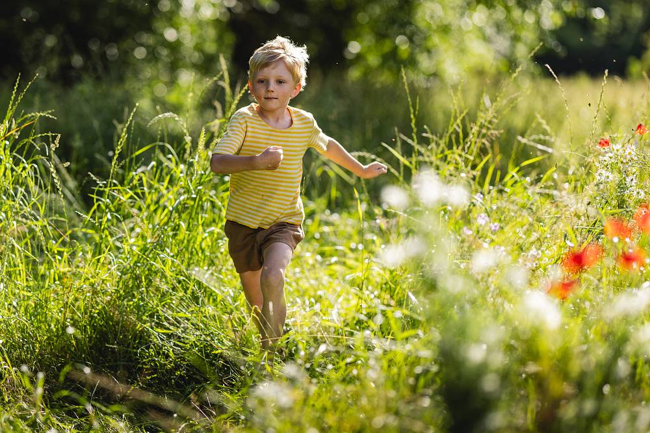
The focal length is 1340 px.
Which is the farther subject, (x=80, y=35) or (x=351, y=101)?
(x=80, y=35)

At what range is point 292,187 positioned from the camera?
594cm

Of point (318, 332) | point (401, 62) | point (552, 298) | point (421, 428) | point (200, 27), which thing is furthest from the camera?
point (200, 27)

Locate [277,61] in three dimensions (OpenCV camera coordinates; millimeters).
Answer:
(-200, -658, 5707)

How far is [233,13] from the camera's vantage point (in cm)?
2344

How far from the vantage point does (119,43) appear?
22.8m

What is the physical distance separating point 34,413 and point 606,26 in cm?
1755

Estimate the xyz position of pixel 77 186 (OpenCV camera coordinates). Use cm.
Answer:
(-185, -22, 1003)

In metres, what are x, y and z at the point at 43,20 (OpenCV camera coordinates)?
(-4.55, -3.17, 21.64)

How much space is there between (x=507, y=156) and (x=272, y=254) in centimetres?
605

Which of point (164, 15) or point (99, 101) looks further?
point (164, 15)

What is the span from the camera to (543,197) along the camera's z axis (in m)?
7.21

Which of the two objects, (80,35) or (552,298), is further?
(80,35)

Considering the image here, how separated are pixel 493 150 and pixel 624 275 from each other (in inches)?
258

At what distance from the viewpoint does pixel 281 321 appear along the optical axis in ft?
18.5

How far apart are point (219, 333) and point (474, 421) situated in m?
2.40

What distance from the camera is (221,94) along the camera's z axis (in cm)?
1839

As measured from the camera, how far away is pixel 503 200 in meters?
6.69

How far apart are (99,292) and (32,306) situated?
296 mm

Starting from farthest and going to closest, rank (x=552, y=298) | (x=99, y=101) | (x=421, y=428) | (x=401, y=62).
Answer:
(x=401, y=62) → (x=99, y=101) → (x=552, y=298) → (x=421, y=428)

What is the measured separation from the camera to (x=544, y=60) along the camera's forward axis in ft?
163

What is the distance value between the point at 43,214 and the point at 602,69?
4385 cm

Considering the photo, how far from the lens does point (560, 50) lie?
9.99 metres
